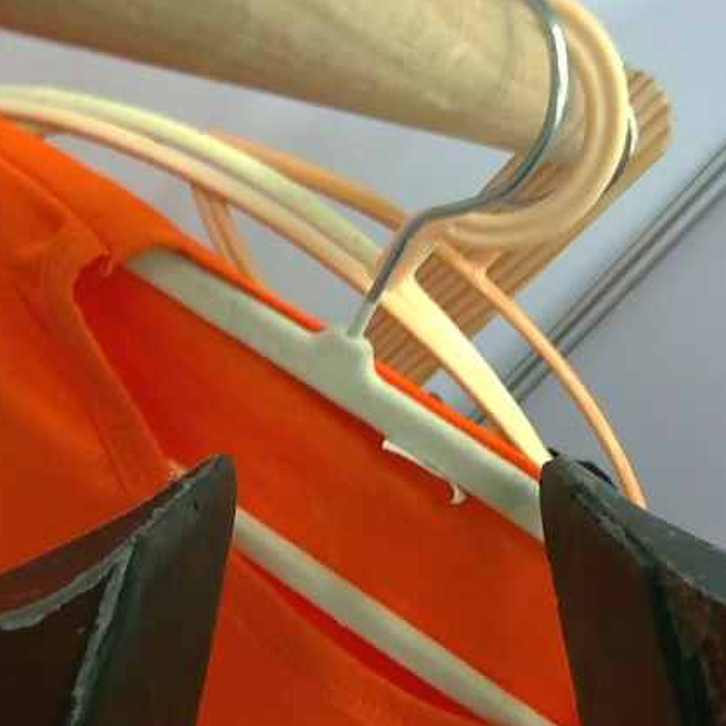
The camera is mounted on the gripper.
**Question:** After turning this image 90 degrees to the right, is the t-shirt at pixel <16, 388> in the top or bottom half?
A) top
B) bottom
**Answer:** A) top

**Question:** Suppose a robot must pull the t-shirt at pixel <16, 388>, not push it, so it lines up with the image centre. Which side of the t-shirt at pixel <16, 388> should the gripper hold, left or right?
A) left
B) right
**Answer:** B) right

